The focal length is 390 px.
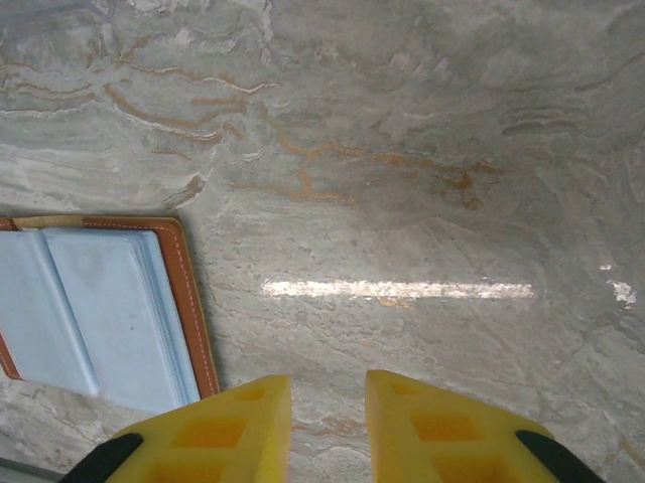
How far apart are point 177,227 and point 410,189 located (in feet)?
0.299

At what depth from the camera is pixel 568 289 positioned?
118mm

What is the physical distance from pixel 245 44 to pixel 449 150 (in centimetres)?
7.3

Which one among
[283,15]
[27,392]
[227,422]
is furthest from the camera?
[27,392]

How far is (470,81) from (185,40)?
9.3 cm

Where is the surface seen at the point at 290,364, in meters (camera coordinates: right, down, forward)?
(-0.014, 0.053, 0.170)

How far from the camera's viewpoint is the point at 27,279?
0.196m

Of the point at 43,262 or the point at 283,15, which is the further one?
the point at 43,262

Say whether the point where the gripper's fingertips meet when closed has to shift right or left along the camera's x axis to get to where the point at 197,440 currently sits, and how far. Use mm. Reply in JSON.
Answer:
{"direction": "left", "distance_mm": 24}

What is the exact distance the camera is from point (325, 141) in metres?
0.128

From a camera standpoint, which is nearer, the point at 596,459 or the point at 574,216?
the point at 574,216

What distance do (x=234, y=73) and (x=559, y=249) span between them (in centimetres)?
11.6

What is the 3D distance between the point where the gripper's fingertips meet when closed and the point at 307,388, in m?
0.084

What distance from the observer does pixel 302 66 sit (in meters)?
0.122

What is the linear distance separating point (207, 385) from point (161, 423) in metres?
0.122

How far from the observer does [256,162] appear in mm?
139

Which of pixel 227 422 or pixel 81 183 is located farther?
pixel 81 183

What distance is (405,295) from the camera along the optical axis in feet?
0.454

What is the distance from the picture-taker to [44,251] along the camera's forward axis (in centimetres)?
18.6

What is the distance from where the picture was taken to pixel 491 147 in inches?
4.39

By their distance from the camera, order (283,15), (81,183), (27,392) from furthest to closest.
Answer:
(27,392), (81,183), (283,15)

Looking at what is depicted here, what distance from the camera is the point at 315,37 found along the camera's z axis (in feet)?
0.384

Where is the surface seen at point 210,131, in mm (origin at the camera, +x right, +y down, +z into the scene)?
(-41, -40, 141)

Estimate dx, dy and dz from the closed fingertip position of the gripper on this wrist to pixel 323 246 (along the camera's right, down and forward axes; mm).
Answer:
(-1, -34, 49)

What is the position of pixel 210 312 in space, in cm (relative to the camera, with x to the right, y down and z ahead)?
(-5.1, 3.1, 17.5)

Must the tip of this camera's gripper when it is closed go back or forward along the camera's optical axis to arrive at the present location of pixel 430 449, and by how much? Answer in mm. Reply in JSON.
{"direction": "back", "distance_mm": 34}

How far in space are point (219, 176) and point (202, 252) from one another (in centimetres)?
3.5
